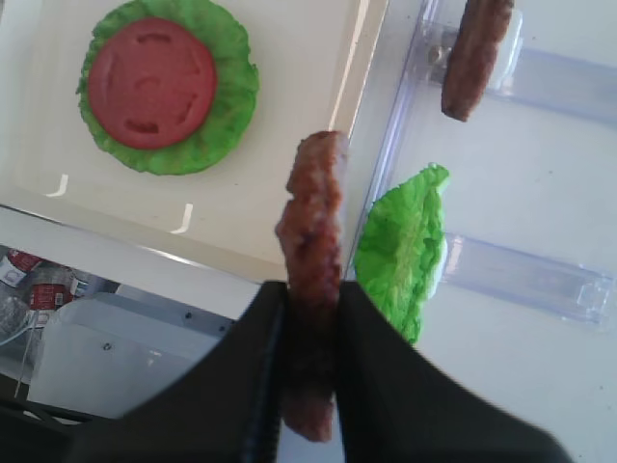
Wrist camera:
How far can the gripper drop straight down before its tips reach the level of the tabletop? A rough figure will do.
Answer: I'd estimate 20 centimeters.
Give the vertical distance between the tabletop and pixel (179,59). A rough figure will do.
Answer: It's 3 centimeters up.
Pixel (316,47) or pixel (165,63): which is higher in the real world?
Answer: It's pixel (165,63).
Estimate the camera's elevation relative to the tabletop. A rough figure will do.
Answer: It's 32 centimeters up.
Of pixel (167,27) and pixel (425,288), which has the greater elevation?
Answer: Pixel (425,288) is higher.
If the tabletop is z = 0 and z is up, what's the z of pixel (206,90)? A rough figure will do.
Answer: It's 3 centimeters up.
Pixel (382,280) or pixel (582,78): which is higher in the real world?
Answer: It's pixel (382,280).
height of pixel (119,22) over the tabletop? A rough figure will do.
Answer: Its height is 2 centimeters.
